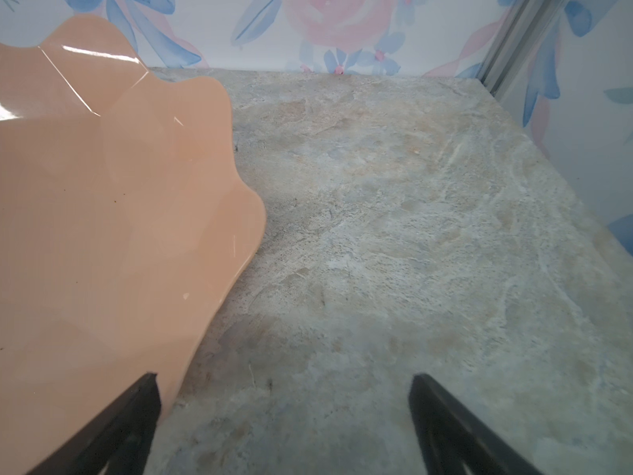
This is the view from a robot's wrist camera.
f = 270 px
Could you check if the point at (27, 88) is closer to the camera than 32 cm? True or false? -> true
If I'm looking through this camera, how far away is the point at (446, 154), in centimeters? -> approx. 29.4 cm
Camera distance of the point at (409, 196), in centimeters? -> approx. 24.7 cm
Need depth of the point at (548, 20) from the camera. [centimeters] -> approx. 35.0 cm
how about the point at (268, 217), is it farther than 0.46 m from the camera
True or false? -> false
